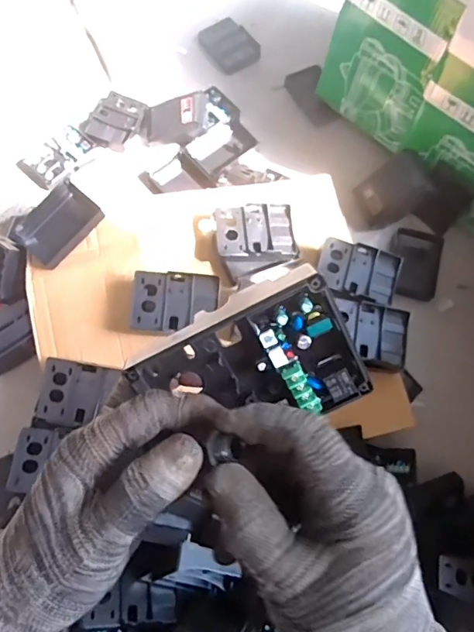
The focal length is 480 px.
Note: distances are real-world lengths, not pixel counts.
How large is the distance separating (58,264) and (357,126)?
609 mm

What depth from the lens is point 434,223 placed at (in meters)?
0.870

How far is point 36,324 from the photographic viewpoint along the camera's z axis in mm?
729

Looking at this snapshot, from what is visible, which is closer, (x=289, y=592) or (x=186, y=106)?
(x=289, y=592)

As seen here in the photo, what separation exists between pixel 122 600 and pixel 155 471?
0.481 m

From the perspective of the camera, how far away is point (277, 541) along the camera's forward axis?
0.217m

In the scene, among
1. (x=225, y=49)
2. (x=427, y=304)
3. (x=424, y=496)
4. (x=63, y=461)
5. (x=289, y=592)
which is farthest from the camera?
(x=225, y=49)

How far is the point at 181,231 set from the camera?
760 mm

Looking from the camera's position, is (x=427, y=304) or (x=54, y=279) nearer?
(x=54, y=279)

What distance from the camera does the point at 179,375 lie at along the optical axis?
290mm

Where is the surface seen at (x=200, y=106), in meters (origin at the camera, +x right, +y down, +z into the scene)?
(-0.069, -0.391, 0.902)

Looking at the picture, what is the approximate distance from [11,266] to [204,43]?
2.008 feet

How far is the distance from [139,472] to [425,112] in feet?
2.534

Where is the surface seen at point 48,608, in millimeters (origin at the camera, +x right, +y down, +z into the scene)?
(-87, 136, 224)

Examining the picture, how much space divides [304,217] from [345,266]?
0.428 ft

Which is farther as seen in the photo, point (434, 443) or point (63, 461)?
point (434, 443)

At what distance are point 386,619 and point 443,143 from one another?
29.65 inches

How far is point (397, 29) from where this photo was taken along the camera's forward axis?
735 mm

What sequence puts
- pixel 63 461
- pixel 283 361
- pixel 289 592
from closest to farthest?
pixel 289 592
pixel 63 461
pixel 283 361

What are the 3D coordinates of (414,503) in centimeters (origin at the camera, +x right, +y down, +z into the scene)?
(25.4, 26.8, 68.9)

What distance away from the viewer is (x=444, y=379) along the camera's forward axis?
80.9 centimetres

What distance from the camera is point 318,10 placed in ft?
3.529

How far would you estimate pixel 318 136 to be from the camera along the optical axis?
983 mm
